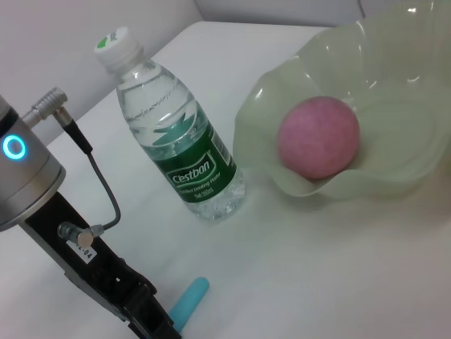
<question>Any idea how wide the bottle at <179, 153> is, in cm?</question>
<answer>Best guess: 5.7 cm.</answer>
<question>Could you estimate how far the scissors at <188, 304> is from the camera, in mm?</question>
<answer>Depth: 376 mm.</answer>
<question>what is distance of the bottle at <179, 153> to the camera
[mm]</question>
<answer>Roughly 386 mm from the viewpoint.</answer>
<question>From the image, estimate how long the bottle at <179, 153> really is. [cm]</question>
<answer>close to 17.9 cm</answer>
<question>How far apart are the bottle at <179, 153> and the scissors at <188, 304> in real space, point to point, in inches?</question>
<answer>About 4.6 in apart.</answer>
